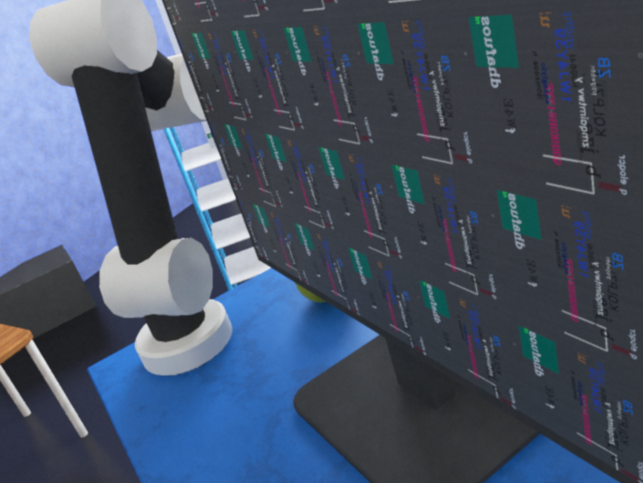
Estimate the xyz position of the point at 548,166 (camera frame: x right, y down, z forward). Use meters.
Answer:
(0.113, -0.037, 0.305)

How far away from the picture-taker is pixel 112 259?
741 mm

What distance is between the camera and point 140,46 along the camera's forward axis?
2.261 feet

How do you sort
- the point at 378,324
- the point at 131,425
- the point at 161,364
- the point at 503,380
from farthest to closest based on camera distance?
the point at 161,364 → the point at 131,425 → the point at 378,324 → the point at 503,380

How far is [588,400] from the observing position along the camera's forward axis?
0.364 metres

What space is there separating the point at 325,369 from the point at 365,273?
191mm

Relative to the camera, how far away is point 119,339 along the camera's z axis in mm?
2811

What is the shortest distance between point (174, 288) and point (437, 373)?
0.318 meters

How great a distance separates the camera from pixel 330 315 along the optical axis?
30.59 inches

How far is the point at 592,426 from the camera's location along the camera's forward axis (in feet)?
1.224

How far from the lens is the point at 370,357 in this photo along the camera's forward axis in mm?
666

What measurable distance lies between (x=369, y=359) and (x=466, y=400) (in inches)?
4.92

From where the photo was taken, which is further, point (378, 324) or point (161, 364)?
point (161, 364)

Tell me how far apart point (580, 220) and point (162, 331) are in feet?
1.858

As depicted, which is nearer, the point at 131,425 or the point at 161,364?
the point at 131,425

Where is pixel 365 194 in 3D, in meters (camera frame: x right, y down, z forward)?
(0.034, -0.036, 0.473)

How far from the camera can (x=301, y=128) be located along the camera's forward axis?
510mm

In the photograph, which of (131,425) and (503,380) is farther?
(131,425)

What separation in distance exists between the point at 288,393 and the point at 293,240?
0.546 ft

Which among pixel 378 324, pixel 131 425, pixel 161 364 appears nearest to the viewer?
pixel 378 324

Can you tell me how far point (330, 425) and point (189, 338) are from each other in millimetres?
241

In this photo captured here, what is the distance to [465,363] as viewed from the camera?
46.6cm

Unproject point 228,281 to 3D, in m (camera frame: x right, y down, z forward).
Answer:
(-0.387, 0.167, 2.572)
